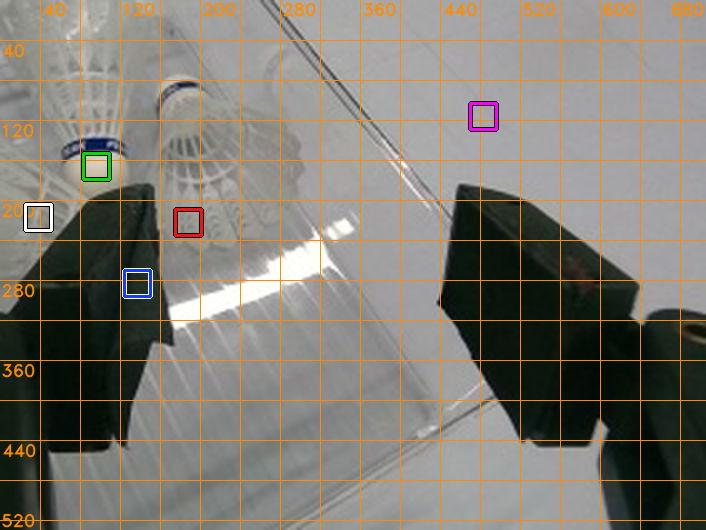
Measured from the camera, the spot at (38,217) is 18 cm away.
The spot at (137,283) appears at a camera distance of 10 cm.
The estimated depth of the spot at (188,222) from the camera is 23 cm.
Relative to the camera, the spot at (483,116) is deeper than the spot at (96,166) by 11 cm.
